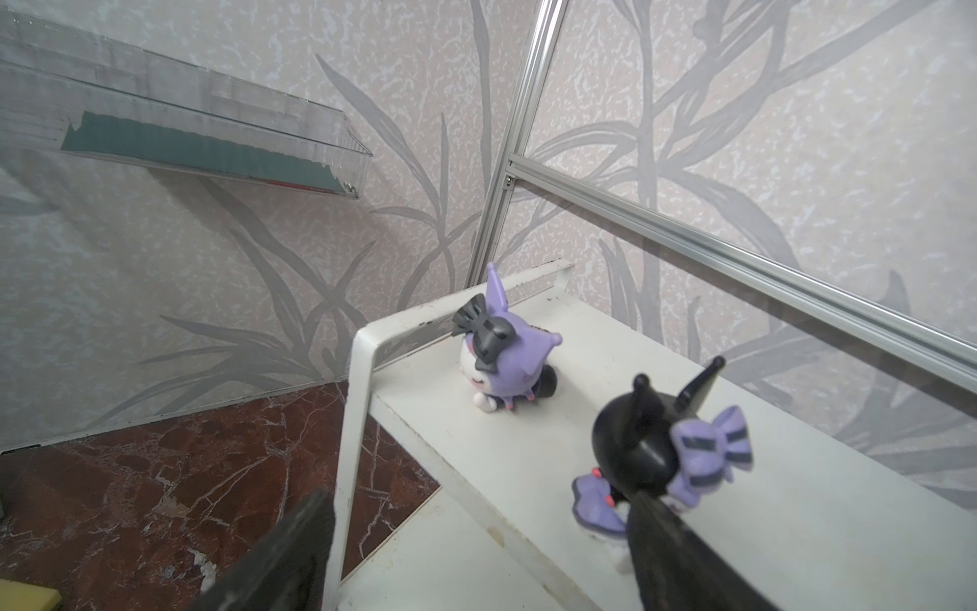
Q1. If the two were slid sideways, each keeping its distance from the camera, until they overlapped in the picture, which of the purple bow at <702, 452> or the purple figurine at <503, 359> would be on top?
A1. The purple bow

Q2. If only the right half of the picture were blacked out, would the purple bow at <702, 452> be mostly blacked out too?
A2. Yes

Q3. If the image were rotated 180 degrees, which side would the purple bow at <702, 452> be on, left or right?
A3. Left

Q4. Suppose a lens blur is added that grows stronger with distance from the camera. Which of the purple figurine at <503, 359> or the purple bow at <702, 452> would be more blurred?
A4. The purple figurine

